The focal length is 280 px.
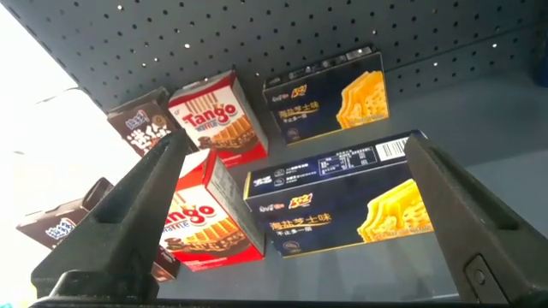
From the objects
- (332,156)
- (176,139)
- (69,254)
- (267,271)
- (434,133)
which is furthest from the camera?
(434,133)

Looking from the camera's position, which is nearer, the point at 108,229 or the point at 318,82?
the point at 108,229

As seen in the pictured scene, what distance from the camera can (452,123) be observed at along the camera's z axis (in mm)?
363

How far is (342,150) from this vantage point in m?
0.246

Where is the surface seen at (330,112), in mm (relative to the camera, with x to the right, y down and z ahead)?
(79, -65, 407)

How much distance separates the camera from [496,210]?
0.265ft

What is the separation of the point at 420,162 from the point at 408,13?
32.9cm

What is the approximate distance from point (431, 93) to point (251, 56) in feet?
0.888

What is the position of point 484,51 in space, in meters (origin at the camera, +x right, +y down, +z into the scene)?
(0.284, -0.144, 0.381)

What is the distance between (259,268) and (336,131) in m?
0.230

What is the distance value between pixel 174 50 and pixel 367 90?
10.62 inches

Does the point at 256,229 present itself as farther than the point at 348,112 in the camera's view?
No

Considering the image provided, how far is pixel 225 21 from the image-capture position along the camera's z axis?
0.361m

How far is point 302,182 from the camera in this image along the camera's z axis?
0.767ft

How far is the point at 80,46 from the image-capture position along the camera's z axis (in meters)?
0.379

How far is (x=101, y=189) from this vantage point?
0.278 meters

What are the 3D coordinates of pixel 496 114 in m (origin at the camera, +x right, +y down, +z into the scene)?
(0.275, -0.054, 0.349)

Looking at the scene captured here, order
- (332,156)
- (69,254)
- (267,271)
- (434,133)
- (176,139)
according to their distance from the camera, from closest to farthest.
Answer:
1. (69,254)
2. (176,139)
3. (332,156)
4. (267,271)
5. (434,133)

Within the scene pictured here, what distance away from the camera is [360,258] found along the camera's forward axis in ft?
0.915

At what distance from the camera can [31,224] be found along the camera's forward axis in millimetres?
267

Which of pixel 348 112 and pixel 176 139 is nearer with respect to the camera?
pixel 176 139

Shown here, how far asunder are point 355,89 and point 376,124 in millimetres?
66

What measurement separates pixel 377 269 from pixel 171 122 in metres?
0.322
